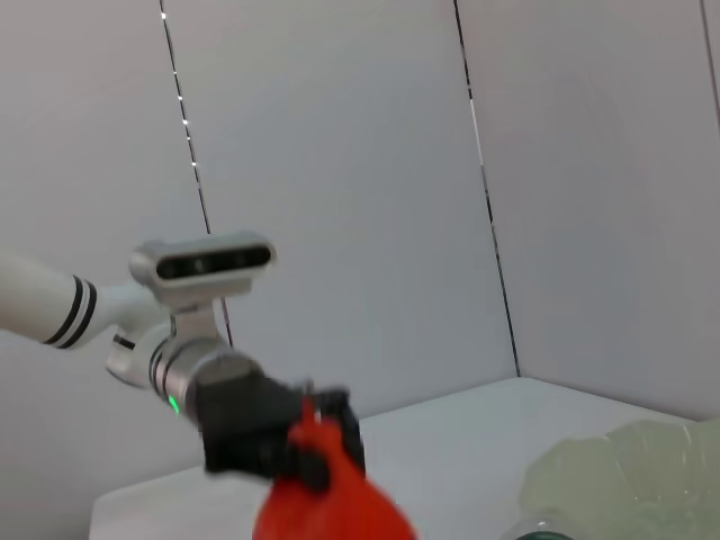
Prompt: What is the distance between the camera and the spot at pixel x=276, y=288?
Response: About 0.903 m.

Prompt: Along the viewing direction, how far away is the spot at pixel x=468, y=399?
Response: It's about 0.938 m away.

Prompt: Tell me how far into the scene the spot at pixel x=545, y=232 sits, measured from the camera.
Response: Estimated at 0.895 m.

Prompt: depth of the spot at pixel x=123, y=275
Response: Looks like 0.835 m.

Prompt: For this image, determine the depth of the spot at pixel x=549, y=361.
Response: I'd estimate 0.944 m.

